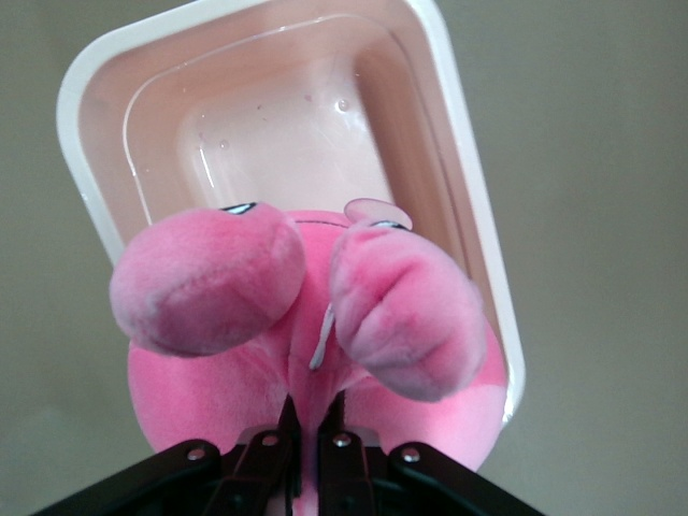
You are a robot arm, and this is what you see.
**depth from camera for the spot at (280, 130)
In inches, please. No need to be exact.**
15

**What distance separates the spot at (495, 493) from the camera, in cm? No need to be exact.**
10

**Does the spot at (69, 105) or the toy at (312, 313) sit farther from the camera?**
spot at (69, 105)

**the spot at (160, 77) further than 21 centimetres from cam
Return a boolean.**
true

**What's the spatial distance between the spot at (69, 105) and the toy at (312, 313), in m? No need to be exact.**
0.21

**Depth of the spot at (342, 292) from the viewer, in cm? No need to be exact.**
13

